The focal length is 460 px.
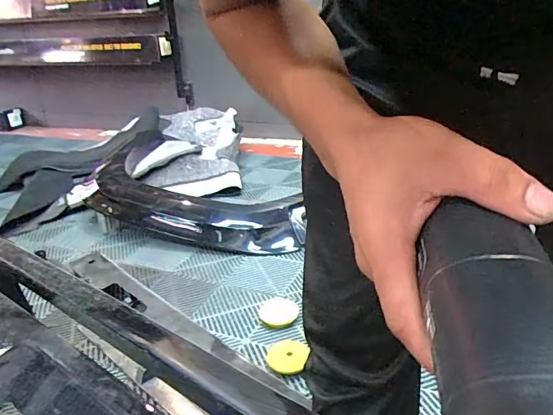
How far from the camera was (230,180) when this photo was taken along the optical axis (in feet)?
6.665

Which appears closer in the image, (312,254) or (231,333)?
(312,254)

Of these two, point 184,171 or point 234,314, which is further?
point 184,171

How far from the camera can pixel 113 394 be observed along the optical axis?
0.333 m

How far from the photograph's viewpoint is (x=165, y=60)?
8.766 ft

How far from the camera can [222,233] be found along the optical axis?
166.2 cm

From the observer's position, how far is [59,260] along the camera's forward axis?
147.5cm

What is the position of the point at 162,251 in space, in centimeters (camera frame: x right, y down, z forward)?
(-38.2, 14.7, 153.9)

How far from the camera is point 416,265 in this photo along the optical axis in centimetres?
23.0

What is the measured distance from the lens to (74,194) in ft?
5.899

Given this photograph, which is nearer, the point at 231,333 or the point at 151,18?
the point at 231,333

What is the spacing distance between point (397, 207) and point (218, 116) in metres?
2.219

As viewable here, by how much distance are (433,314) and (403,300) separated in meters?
0.030

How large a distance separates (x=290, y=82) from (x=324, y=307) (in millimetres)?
246

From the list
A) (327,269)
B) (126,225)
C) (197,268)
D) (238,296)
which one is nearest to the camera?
(327,269)

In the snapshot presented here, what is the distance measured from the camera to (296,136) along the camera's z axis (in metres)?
2.653

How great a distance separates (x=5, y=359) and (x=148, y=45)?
8.144ft

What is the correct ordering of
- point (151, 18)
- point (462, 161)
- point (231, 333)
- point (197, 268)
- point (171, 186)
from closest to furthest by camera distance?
point (462, 161) → point (231, 333) → point (197, 268) → point (171, 186) → point (151, 18)

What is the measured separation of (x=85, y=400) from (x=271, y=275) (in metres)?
1.077

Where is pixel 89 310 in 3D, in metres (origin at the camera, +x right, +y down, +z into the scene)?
(-0.182, 0.100, 0.445)

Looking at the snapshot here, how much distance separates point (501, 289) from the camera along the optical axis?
17.7 cm

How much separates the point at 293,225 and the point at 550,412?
1439 millimetres

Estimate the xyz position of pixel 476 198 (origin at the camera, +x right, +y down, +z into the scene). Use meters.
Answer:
(0.096, -0.004, 0.218)
